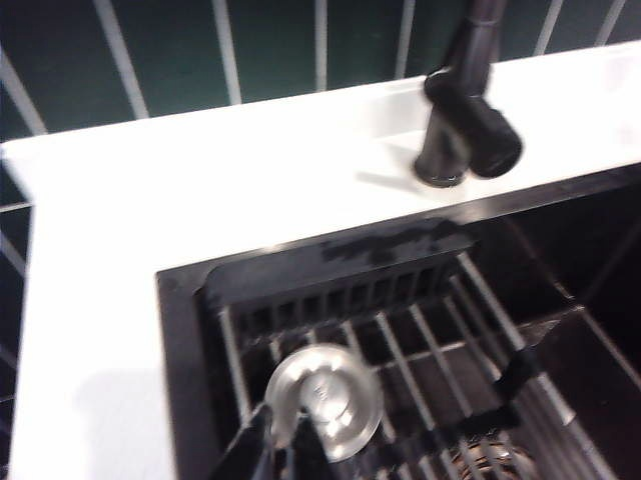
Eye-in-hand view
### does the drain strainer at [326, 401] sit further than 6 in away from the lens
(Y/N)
Y.

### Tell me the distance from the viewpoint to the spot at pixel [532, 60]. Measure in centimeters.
46.8 cm.

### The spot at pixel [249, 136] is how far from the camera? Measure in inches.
16.0 in.

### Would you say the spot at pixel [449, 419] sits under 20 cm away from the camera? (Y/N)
N.

